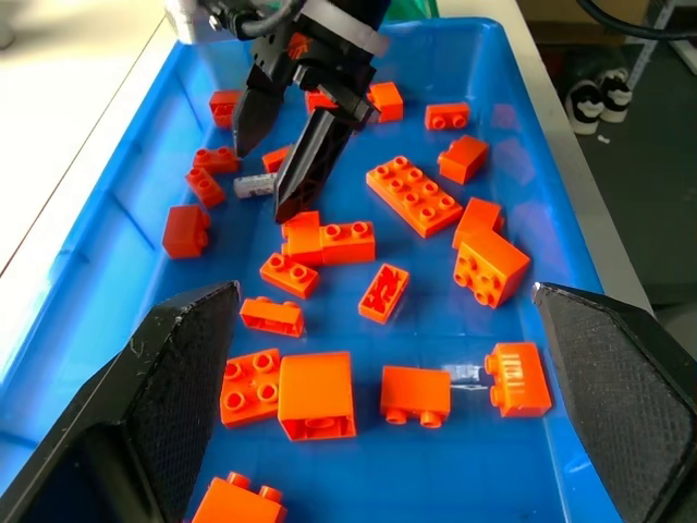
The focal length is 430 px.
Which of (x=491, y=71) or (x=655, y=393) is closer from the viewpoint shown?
(x=655, y=393)

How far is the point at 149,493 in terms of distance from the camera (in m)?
0.06

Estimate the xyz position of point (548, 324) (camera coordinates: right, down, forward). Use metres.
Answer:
(0.043, 0.013, 0.092)

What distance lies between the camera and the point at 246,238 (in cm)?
25.8

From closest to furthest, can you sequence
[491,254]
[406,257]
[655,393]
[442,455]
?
[655,393] → [442,455] → [491,254] → [406,257]

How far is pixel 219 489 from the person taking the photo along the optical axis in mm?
165

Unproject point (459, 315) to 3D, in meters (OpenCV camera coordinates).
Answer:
(0.056, 0.026, 0.220)

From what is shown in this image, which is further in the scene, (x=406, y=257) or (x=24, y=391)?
(x=406, y=257)

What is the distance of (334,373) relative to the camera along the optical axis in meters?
0.18

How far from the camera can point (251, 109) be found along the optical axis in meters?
0.25

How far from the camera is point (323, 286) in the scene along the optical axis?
0.770 feet

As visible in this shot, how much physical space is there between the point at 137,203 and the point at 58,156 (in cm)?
14.3

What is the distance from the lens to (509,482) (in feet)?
0.57

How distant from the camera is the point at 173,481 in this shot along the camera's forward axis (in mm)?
65

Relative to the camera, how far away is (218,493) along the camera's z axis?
164mm

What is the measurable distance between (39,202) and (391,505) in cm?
28.7

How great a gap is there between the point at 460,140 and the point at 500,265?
4.54 inches

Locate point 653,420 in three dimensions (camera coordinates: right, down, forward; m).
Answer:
(0.044, 0.022, 0.061)

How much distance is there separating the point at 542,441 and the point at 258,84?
231 millimetres

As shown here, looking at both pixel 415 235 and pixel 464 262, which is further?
pixel 415 235

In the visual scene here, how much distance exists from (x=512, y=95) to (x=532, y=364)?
15.6 cm

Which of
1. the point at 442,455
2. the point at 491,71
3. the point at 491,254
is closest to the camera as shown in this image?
the point at 442,455
